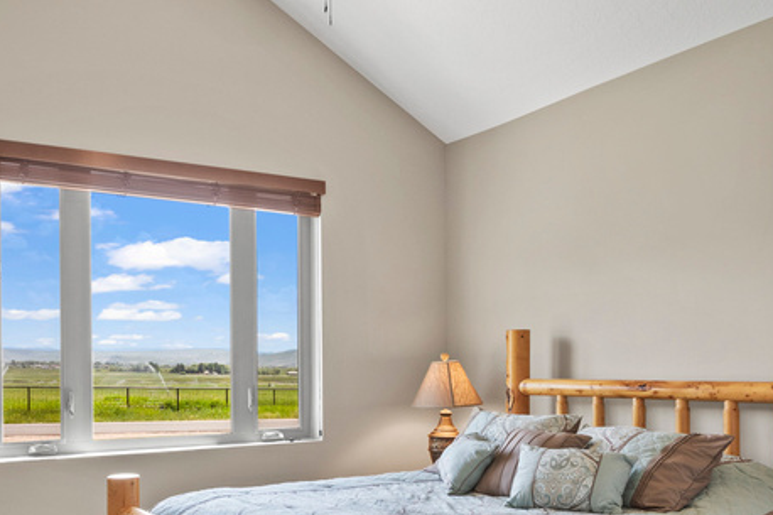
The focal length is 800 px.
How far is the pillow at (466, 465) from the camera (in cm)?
307.2
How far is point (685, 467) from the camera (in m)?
2.697
